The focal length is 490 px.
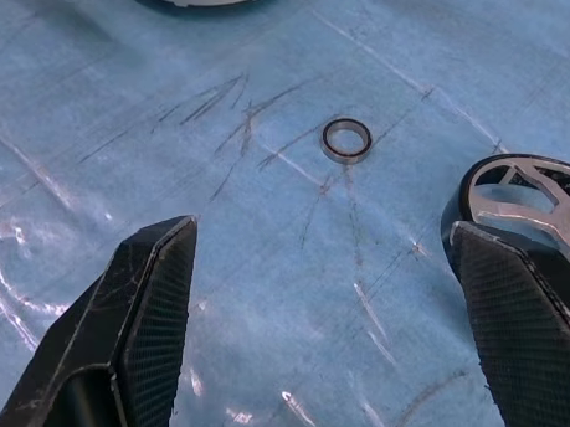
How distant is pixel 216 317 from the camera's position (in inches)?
5.97

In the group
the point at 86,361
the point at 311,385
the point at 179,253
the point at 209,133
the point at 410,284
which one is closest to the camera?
the point at 86,361

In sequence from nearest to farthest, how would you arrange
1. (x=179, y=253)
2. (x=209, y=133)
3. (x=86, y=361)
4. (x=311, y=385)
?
(x=86, y=361), (x=179, y=253), (x=311, y=385), (x=209, y=133)

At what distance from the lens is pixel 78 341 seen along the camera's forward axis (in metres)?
0.064

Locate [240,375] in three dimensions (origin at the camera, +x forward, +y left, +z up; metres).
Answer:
(0.143, 0.013, -0.046)

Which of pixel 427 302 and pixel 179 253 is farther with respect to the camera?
pixel 427 302

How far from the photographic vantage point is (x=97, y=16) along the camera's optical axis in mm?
221

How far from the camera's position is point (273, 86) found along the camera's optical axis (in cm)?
20.7

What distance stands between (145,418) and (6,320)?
0.322ft

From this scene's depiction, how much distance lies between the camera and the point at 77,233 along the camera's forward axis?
0.530 feet

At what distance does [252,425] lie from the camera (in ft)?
0.450

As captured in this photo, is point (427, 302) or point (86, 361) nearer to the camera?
point (86, 361)

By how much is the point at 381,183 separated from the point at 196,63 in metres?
0.095

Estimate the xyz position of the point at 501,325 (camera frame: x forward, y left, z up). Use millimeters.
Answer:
(88, -38, -20)

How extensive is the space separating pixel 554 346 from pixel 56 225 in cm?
14.7

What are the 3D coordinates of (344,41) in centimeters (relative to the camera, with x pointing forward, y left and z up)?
(22.5, -2.8, 8.0)

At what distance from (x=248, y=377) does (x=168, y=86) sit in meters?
0.122

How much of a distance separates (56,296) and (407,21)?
0.196m

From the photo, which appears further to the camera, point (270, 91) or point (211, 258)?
point (270, 91)

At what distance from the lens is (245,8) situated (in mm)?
232

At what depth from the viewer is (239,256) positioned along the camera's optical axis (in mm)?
163

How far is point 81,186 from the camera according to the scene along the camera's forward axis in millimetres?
172
